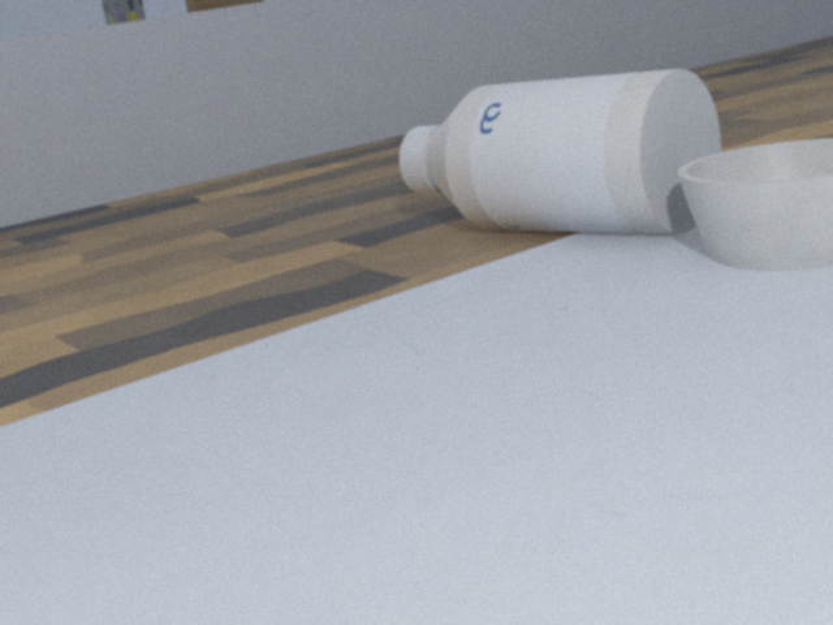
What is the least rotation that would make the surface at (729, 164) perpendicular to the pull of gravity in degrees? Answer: 78
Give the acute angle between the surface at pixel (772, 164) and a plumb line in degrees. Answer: 14
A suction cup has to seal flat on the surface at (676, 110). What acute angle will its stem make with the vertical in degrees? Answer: 90
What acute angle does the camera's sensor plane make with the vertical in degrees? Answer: 15
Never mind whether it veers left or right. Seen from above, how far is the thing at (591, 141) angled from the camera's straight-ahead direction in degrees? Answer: 46
